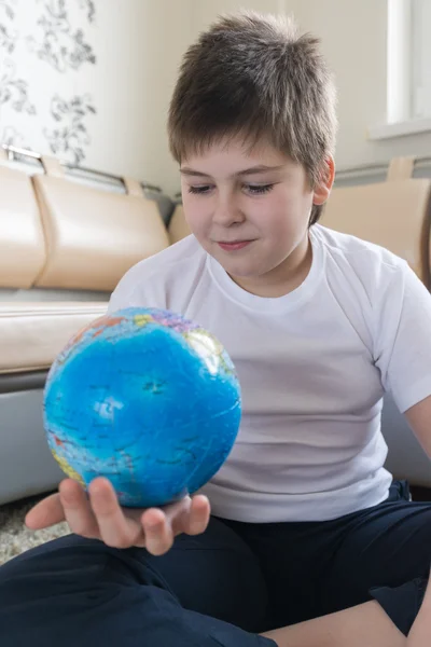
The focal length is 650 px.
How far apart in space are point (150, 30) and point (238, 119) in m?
2.45

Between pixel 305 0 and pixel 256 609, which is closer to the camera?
pixel 256 609

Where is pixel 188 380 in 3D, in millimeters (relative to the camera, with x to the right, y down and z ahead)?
(-27, 55, 634)

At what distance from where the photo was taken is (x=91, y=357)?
25.2 inches

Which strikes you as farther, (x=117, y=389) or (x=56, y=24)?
(x=56, y=24)

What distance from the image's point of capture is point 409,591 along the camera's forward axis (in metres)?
0.80

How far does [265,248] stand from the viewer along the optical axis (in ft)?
2.91

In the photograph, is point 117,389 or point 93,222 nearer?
point 117,389

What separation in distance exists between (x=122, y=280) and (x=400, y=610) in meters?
0.63

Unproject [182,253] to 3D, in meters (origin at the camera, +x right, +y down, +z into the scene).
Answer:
(-0.05, -0.11, 1.06)

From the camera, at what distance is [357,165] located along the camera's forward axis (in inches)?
98.5

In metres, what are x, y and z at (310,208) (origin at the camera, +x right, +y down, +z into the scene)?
(0.14, -0.17, 0.97)

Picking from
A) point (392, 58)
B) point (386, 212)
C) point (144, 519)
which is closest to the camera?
point (144, 519)

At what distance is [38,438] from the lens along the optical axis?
5.10 feet

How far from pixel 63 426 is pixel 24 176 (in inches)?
70.2

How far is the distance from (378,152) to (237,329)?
1.84 metres

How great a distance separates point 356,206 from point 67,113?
1.27 meters

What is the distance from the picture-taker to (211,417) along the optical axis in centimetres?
65

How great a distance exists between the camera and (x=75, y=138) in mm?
2707

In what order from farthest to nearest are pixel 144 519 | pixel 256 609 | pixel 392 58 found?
pixel 392 58 → pixel 256 609 → pixel 144 519

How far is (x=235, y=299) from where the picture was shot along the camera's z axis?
38.6 inches

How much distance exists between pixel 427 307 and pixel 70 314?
934 mm

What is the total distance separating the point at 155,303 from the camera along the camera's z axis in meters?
1.00
